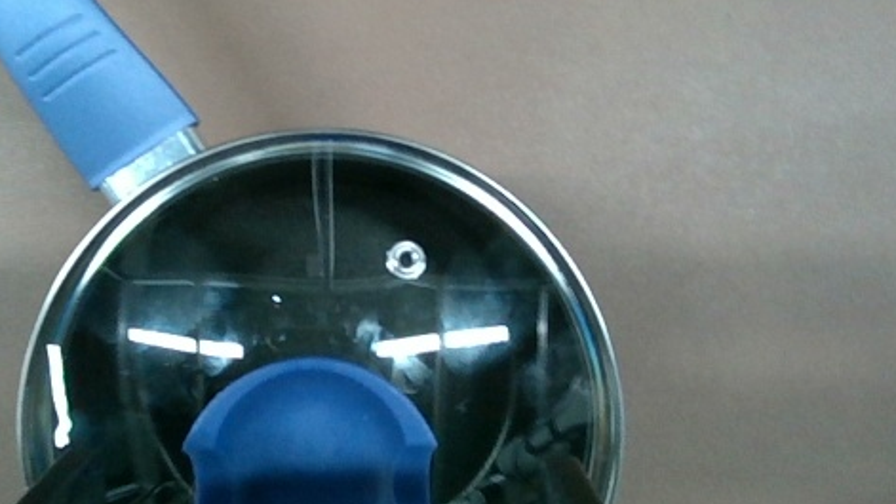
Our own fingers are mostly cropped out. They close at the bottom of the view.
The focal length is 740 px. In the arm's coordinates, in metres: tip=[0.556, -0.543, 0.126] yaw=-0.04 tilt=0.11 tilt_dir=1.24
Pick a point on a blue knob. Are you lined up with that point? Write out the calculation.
Blue knob: at (307, 497)
Spot straight below the gripper: (323, 497)
Offset right in the image ~ -0.004 m
Offset up in the image ~ 0.001 m
Image right, in the arm's axes = (cos(yaw), sin(yaw)) = (cos(-0.04), sin(-0.04)) = (0.999, -0.040)
Image up, in the arm's axes = (-sin(yaw), cos(yaw)) = (0.040, 0.999)
Move = offset right * image right + offset up * image up = -0.004 * (0.999, -0.040) + 0.001 * (0.040, 0.999) = (-0.004, 0.001) m
New position = tip + move = (0.556, -0.543) + (-0.004, 0.001) = (0.552, -0.542) m
Length of the move = sqrt((-0.004)**2 + 0.001**2) = 0.004 m
Lined up (within 0.02 m)? 0.004 < 0.02, so yes
